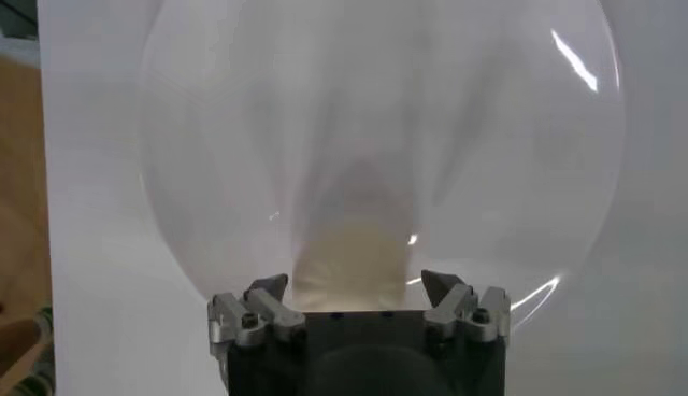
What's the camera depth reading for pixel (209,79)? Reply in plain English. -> It's about 22.9 centimeters away.
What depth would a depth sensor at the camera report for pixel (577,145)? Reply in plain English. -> Close to 24.3 centimeters.
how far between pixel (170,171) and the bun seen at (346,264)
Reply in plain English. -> The distance is about 13.6 centimeters.
